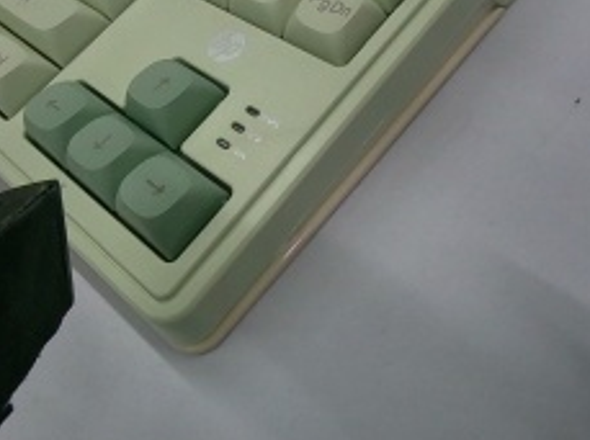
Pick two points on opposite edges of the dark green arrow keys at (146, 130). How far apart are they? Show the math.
Actual size ≈ 3.5 cm
Edge pixels: (93, 191), (197, 74)
Size in pixels = sqrt((197 - 93)^2 + (191 - 74)^2) = 157 px
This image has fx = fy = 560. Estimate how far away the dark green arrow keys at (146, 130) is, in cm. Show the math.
Depth = focal length * actual size / size in pixels = 560 * 3.5 / 157 = 12.5 cm
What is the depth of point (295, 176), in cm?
11.8
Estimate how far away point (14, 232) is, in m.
0.074
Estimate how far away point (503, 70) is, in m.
0.148
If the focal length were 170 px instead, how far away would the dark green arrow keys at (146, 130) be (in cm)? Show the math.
Depth = focal length * actual size / size in pixels = 170 * 3.5 / 157 = 3.8 cm
